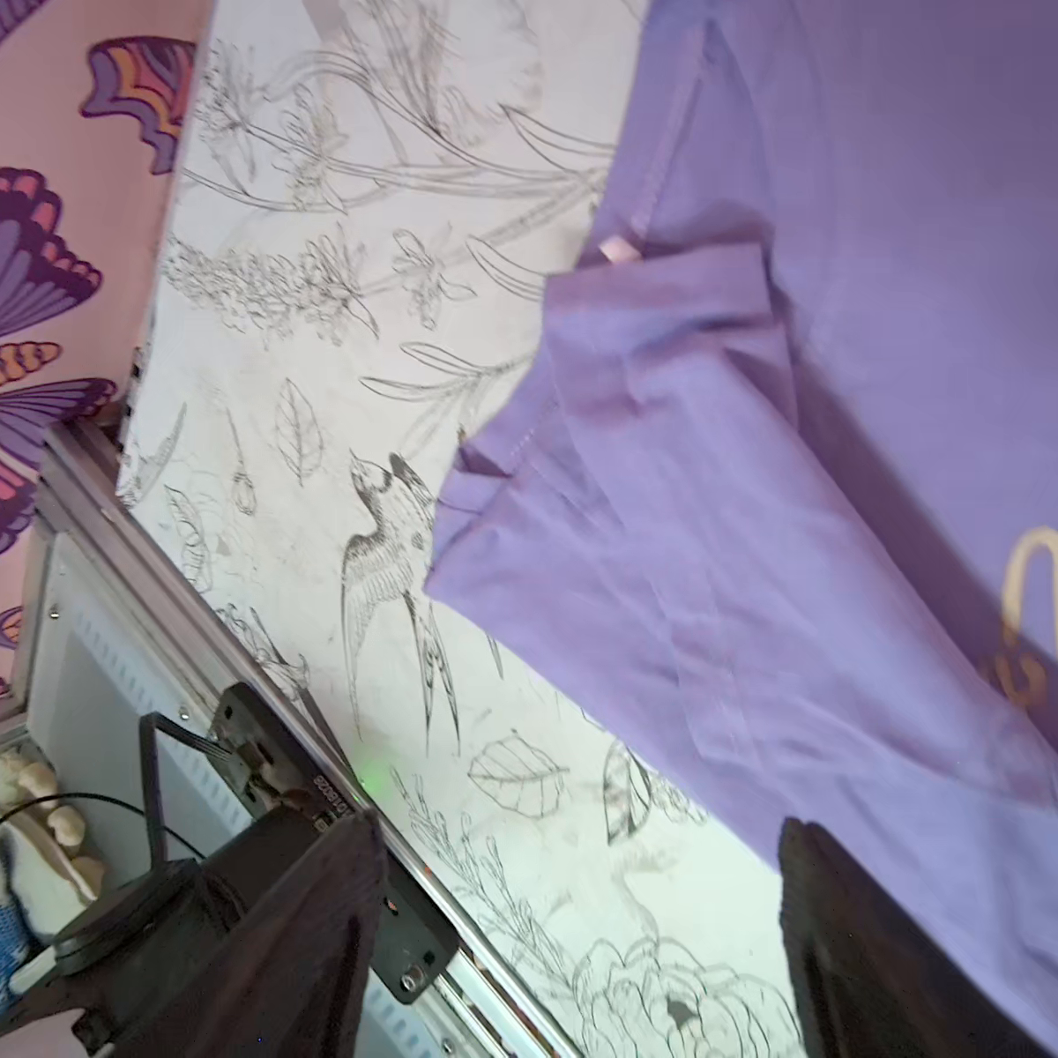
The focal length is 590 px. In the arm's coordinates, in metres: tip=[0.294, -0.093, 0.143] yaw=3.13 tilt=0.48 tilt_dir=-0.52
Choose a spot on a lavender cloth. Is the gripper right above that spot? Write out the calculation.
Lavender cloth: pixel (1028, 204)
Going straight down, the gripper lands at: (735, 580)
Gap right in the image ≈ 0.072 m
Gap up in the image ≈ 0.109 m
Image right, in the arm's axes = (cos(yaw), sin(yaw)) = (cos(3.13), sin(3.13)) = (-1.000, 0.012)
Image up, in the arm's axes = (-sin(yaw), cos(yaw)) = (-0.012, -1.000)
Move = gap right × image right + gap up × image up = 0.072 × (-1.000, 0.012) + 0.109 × (-0.012, -1.000) = (-0.073, -0.108) m
Target = tip + move = (0.294, -0.093) + (-0.073, -0.108) = (0.221, -0.201) m
Distance to move = √((-0.073)² + (-0.108)²) = 0.130 m
Lined up (within 0.02 m)? 0.130 ≥ 0.02, so no
